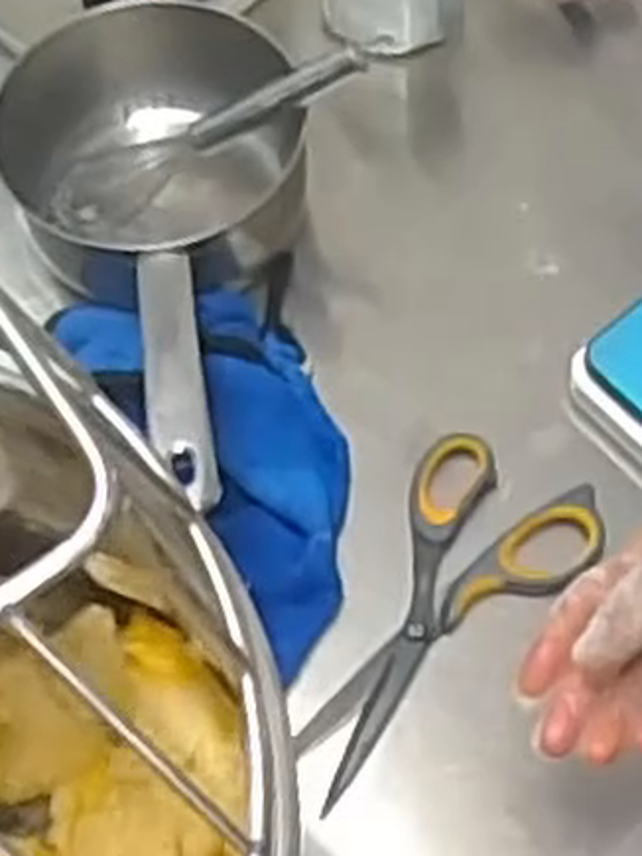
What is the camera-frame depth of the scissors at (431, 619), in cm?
68.5
